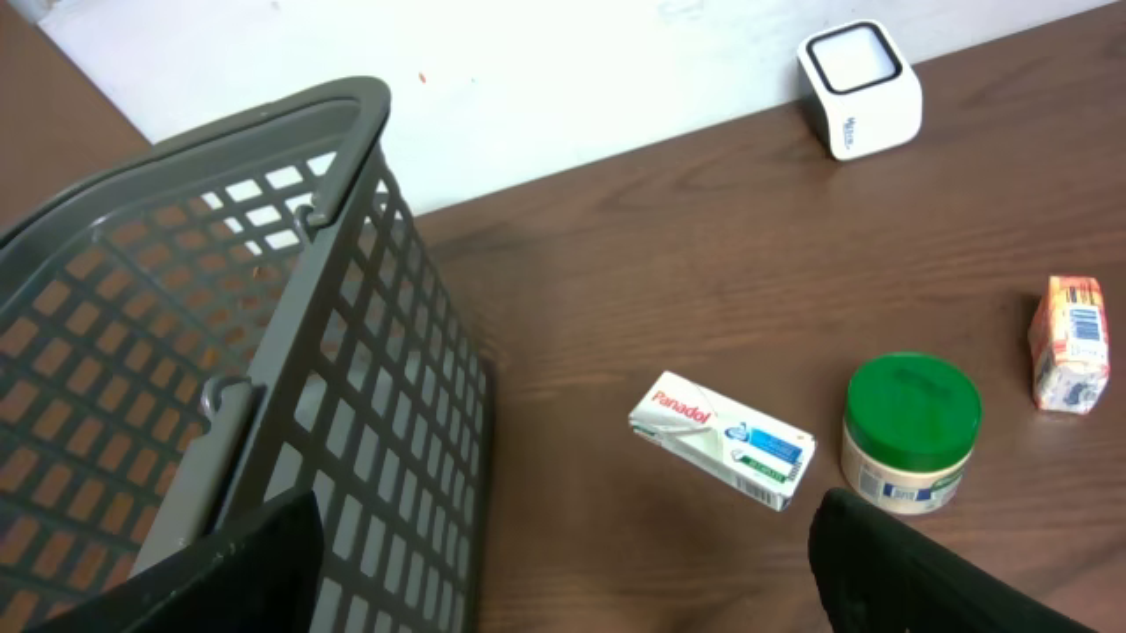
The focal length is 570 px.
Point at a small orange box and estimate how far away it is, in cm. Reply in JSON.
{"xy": [1068, 336], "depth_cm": 34.1}
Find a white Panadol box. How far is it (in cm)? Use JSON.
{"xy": [729, 438], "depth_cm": 38.8}
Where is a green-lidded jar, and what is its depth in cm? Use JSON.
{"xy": [912, 410], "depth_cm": 30.8}
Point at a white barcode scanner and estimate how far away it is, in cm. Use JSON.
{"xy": [862, 90], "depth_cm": 54.0}
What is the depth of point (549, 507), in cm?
42.8
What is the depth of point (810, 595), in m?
0.340
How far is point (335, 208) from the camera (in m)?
0.256
